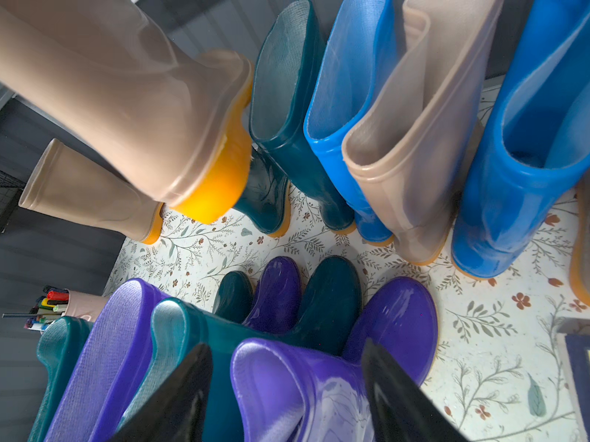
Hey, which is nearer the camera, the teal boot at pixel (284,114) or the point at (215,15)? That's the teal boot at pixel (284,114).
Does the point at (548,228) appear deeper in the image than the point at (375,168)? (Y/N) Y
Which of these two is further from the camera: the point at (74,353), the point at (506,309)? The point at (506,309) is the more distant one.
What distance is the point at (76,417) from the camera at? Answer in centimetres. Around 17.6 centimetres.
